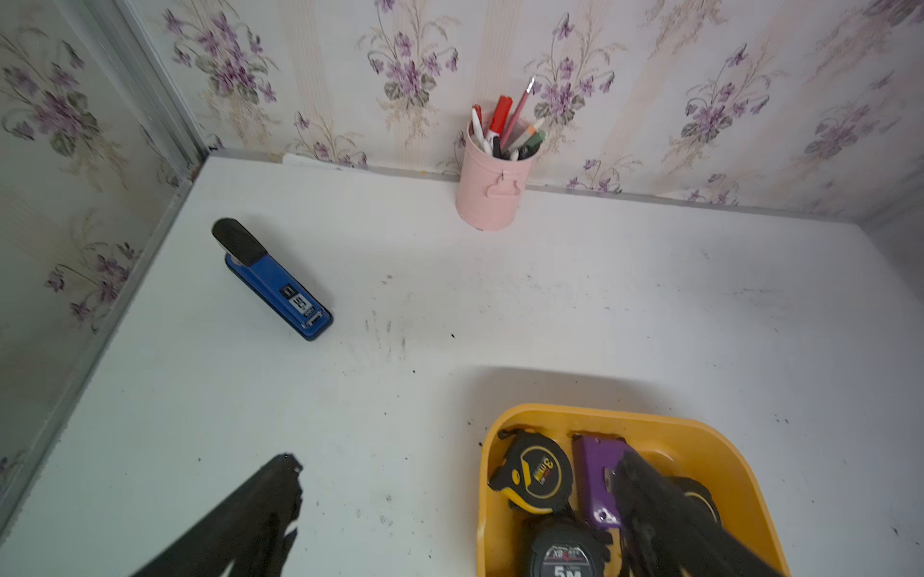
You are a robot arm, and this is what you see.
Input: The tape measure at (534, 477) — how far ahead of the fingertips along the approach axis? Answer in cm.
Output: 12.0
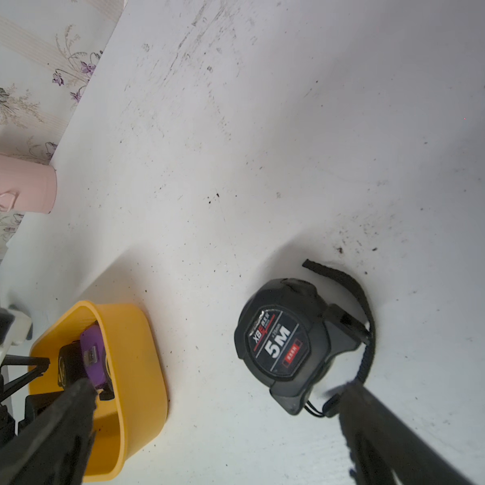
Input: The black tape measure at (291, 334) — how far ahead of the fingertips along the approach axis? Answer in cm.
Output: 6.7
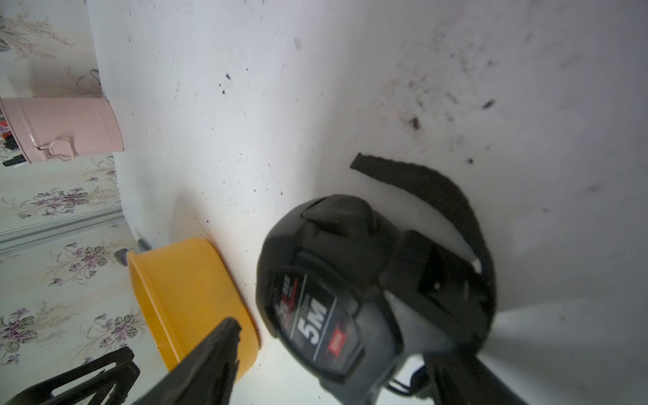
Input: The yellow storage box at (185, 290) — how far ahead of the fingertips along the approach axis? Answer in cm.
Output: 8.1
